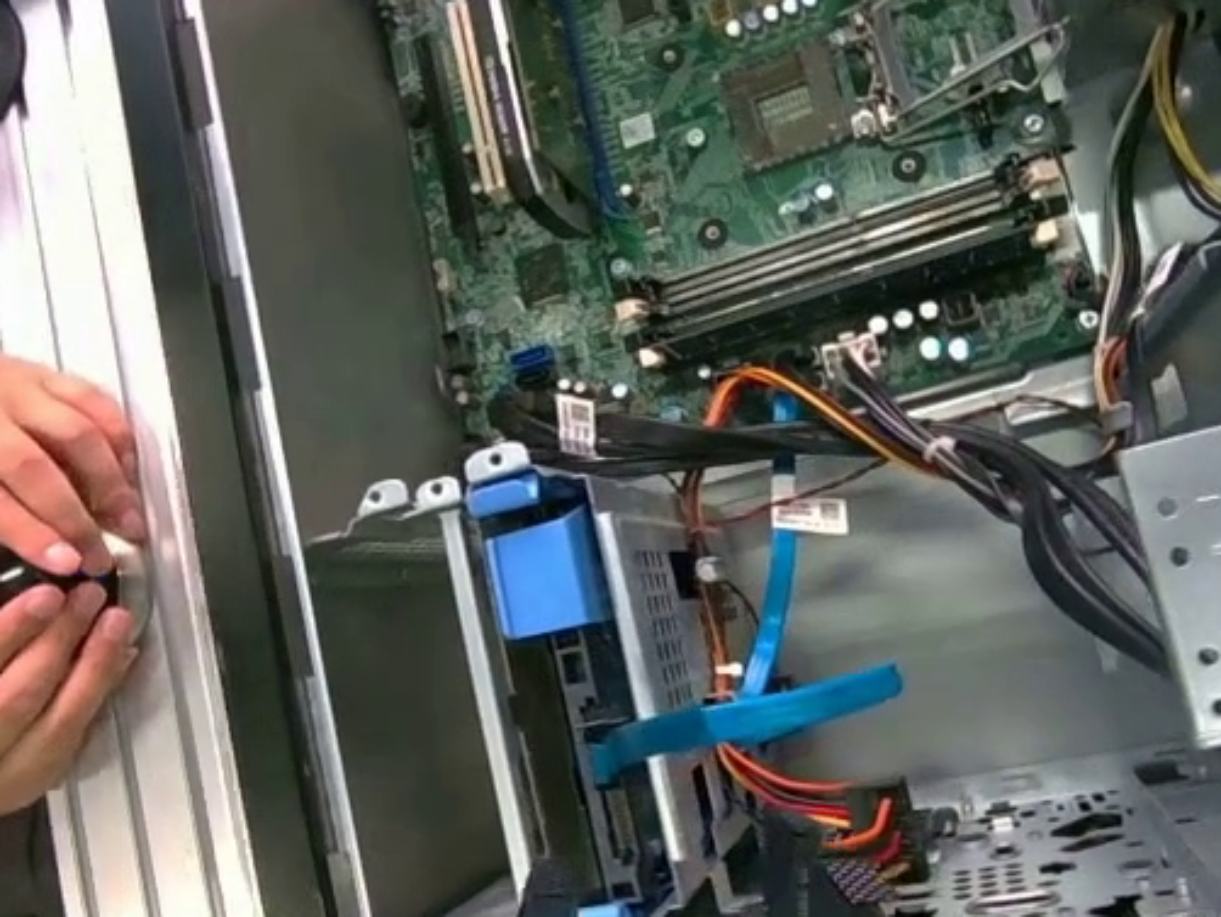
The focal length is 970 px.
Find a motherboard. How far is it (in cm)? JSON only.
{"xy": [789, 156], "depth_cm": 36.1}
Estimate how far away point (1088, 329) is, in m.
0.328
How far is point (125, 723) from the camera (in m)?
0.484
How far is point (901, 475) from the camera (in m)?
0.365
